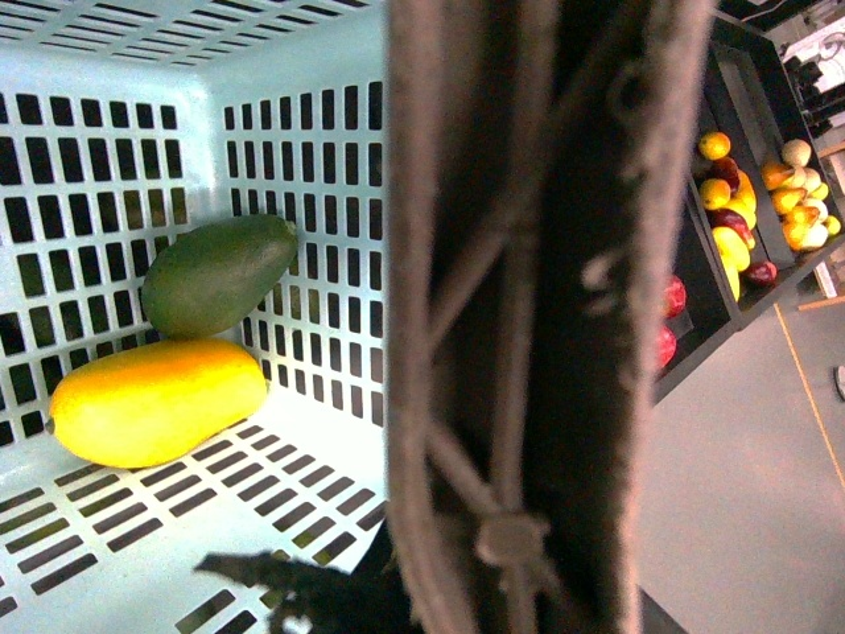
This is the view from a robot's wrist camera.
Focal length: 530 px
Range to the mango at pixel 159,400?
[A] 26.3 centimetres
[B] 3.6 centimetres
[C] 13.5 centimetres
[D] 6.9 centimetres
[A]
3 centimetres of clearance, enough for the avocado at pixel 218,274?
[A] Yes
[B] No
[B]
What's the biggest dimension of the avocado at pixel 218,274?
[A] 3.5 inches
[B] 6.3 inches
[A]
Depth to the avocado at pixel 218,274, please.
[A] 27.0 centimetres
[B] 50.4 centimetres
[A]
